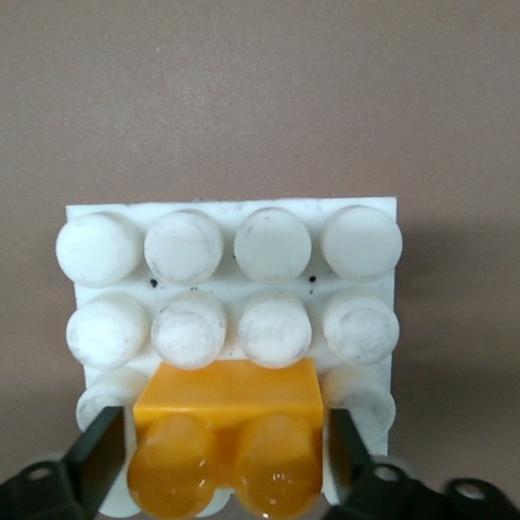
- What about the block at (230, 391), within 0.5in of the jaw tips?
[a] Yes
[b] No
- [b]
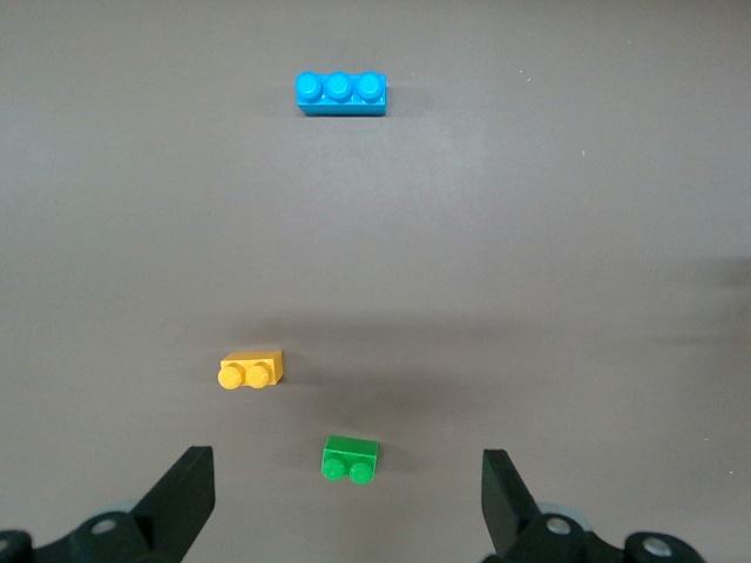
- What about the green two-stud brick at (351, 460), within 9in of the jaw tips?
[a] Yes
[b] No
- [b]
